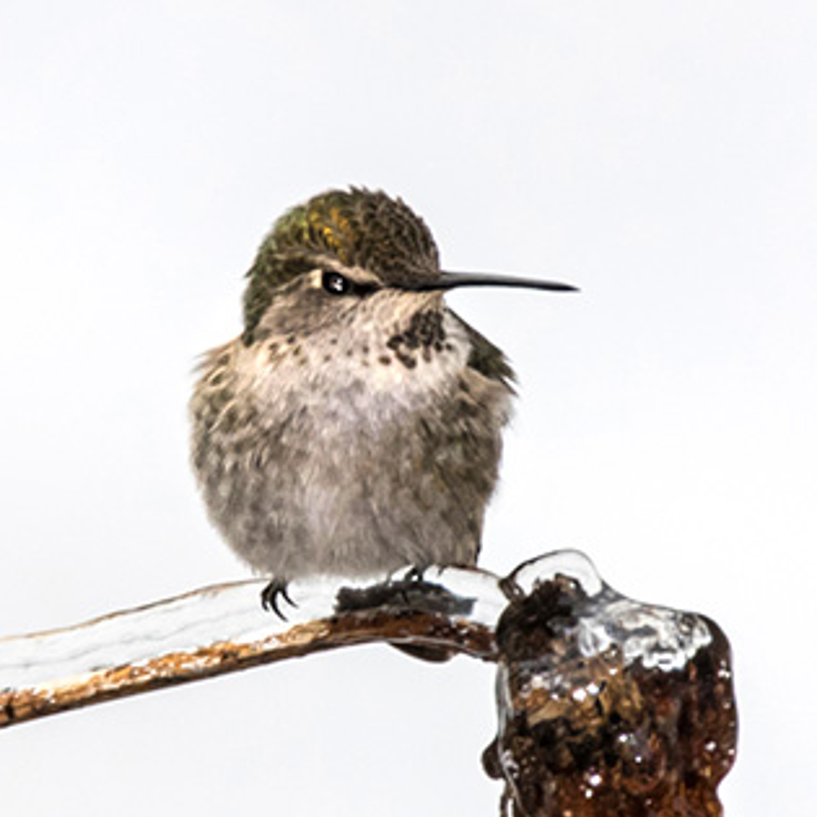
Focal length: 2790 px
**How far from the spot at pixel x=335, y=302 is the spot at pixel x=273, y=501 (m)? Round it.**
0.02 m

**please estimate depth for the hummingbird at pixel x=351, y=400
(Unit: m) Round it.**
0.29 m

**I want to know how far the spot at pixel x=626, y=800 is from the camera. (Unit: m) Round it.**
0.20 m

